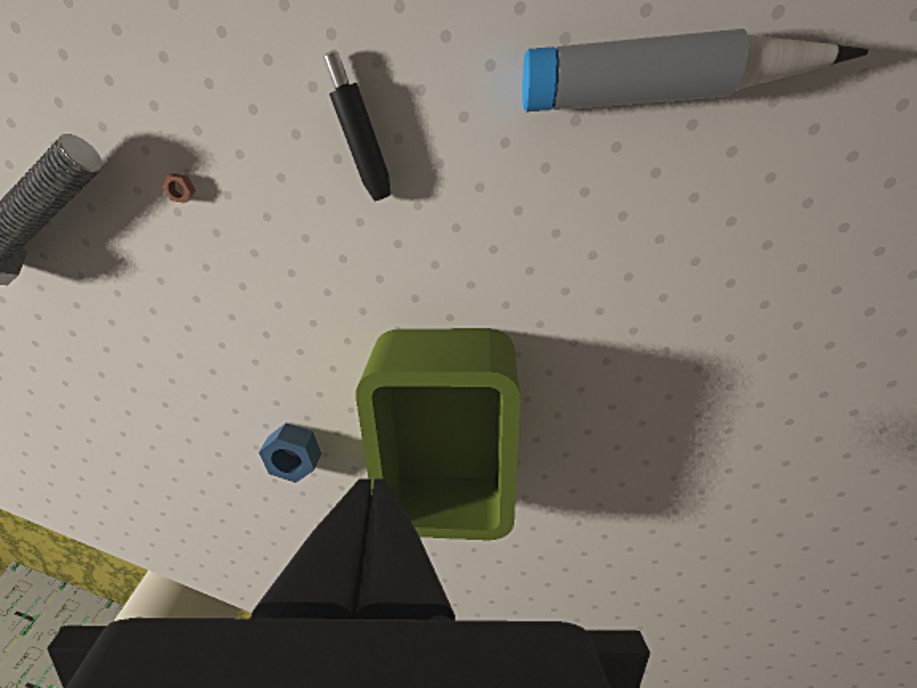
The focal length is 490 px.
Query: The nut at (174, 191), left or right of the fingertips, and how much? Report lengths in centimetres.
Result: The left/right gap between the gripper fingers and the nut at (174, 191) measures 8.3 centimetres to the left.
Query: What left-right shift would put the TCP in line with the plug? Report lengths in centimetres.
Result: Measured sideways from the fingers, the position of the plug is 0.6 centimetres to the left.
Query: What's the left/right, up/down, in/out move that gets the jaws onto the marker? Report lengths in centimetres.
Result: The gripper-frame move from the fingertips to the marker is 8.7 centimetres to the right, 12.0 centimetres up and 4.4 centimetres forward.
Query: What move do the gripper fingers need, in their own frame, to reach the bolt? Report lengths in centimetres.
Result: Using the gripper's own axes, the move from the fingertips to the bolt is 14.0 centimetres to the left, 7.5 centimetres up and 7.8 centimetres forward.
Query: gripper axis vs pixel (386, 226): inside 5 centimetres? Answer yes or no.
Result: no
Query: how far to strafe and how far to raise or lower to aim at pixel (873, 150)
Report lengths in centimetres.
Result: The lateral and vertical move bringing the gripper in line with pixel (873, 150) is 16.6 centimetres to the right and 9.8 centimetres up.
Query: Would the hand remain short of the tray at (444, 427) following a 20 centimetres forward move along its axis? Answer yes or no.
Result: no
